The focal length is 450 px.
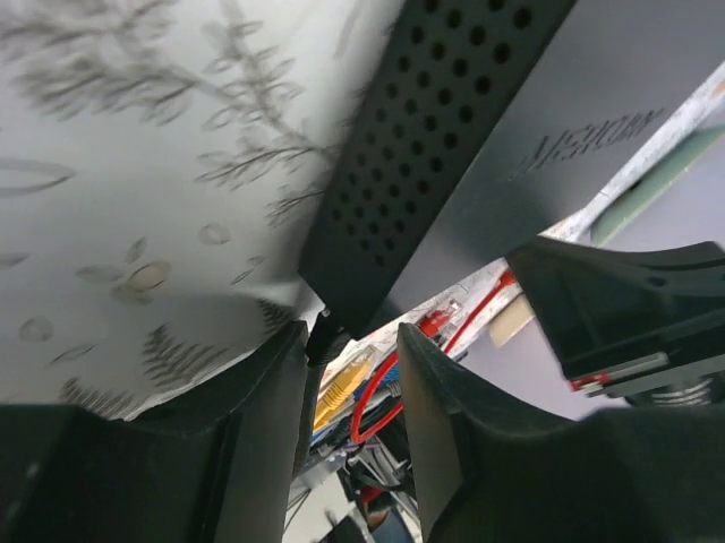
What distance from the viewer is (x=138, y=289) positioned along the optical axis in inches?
3.25

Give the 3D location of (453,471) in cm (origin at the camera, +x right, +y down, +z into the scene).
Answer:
(1.5, 2.8, 6.4)

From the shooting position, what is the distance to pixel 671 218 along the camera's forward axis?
670 millimetres

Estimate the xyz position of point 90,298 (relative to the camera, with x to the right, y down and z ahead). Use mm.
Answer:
(-45, 4, 76)

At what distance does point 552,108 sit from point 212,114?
0.204 ft

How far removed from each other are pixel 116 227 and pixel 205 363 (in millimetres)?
66

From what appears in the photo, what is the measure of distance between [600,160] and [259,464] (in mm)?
144

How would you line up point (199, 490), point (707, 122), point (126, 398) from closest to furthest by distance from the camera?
1. point (199, 490)
2. point (126, 398)
3. point (707, 122)

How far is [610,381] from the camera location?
23.9 cm

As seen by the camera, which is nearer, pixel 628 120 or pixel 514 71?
pixel 514 71

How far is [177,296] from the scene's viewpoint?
0.304ft

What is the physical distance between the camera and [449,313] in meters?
0.32

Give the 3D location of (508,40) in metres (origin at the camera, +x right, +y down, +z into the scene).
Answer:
(0.023, -0.035, 0.066)

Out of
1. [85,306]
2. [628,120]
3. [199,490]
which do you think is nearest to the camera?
[199,490]

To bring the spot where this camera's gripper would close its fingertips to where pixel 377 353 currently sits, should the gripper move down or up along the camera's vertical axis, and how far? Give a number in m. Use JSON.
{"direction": "down", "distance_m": 0.030}

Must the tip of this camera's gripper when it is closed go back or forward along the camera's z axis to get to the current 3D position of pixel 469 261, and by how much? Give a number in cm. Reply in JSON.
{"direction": "back", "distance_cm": 1.9}

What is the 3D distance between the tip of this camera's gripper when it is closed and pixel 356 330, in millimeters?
35

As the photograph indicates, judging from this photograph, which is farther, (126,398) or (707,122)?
(707,122)

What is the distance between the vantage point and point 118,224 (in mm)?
68

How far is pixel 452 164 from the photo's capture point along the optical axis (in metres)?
0.08

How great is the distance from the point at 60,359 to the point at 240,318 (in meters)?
0.04

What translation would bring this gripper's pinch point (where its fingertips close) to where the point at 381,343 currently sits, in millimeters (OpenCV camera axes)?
(18, 22, 112)

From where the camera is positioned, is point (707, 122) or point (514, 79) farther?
point (707, 122)

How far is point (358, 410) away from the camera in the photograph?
12.80 inches

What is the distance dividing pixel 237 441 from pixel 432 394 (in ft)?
0.12

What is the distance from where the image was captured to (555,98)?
3.22 inches

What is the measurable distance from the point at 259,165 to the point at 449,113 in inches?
1.35
